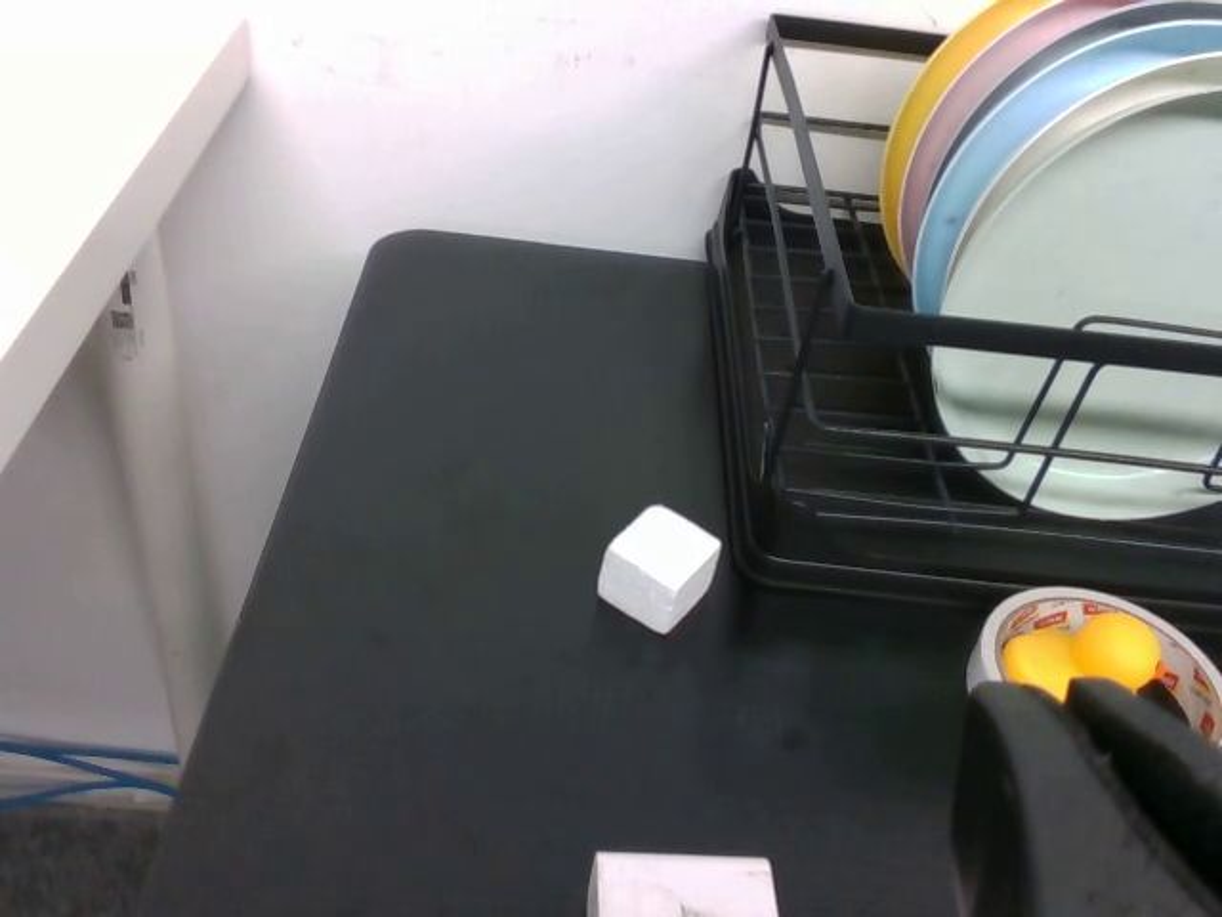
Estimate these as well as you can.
**Work out how far the white cube is from the camera's viewpoint.
(1) 452 millimeters
(2) 676 millimeters
(3) 1512 millimeters
(4) 1011 millimeters**
1

**Work out how far the yellow rubber duck is from the camera's viewpoint.
(1) 740 millimeters
(2) 438 millimeters**
2

**In this image, is the white cube narrower than 100 millimeters?
(1) No
(2) Yes**
2

**Measure the straight-line distance from the white cube @ (659, 566) to the yellow rubber duck @ (1083, 656).
(1) 163 millimeters
(2) 300 millimeters**
1

